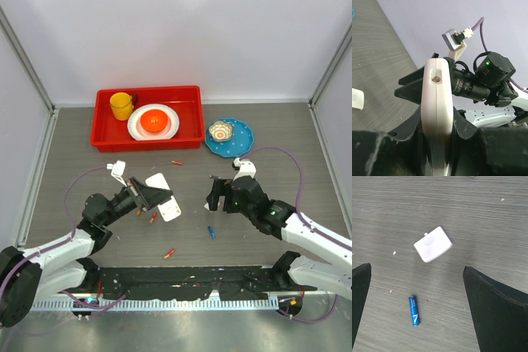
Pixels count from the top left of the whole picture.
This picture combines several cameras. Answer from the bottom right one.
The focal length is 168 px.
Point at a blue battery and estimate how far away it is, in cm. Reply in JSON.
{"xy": [414, 310], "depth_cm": 24.6}
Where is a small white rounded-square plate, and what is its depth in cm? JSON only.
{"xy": [432, 245], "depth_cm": 24.4}
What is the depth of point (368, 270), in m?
0.14
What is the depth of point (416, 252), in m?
0.26
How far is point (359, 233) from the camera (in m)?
0.29
